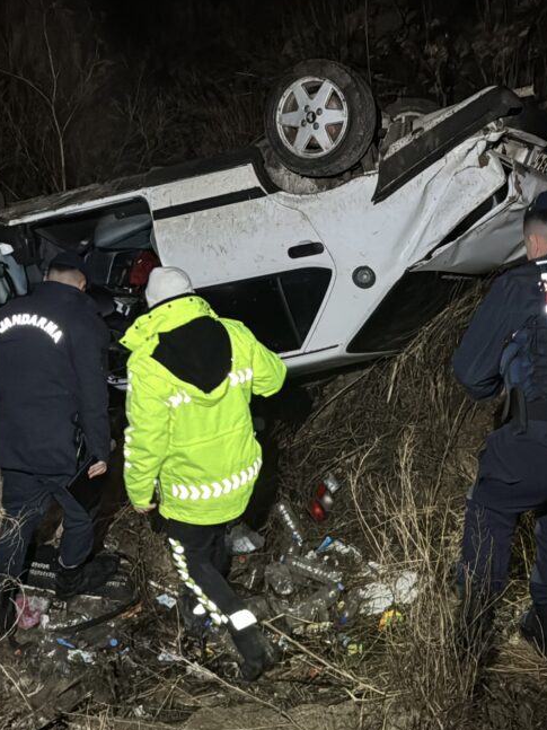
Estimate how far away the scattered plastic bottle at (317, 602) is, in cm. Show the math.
Opposite edges: (288, 619), (341, 590)
Actual size: about 32.5 cm
Apparent size = sqrt((341 - 288)^2 + (619 - 590)^2) = 60 px
Focal length: about 860 px
Depth = focal length * actual size / apparent size = 860 * 32.5 / 60 = 465.8 cm
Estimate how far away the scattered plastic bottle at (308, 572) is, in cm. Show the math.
Opposite edges: (281, 560), (342, 581)
Actual size: about 37.2 cm
Apparent size = sqrt((342 - 281)^2 + (581 - 560)^2) = 65 px
Depth = focal length * actual size / apparent size = 860 * 37.2 / 65 = 492.2 cm
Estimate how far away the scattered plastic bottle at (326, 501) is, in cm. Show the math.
Opposite edges: (334, 474), (314, 520)
Actual size: about 32.4 cm
Apparent size = sqrt((334 - 314)^2 + (520 - 474)^2) = 50 px
Depth = focal length * actual size / apparent size = 860 * 32.4 / 50 = 557.3 cm
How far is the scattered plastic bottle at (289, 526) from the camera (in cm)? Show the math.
Opposite edges: (276, 502), (304, 544)
Actual size: about 32.2 cm
Apparent size = sqrt((304 - 276)^2 + (544 - 502)^2) = 50 px
Depth = focal length * actual size / apparent size = 860 * 32.2 / 50 = 553.8 cm
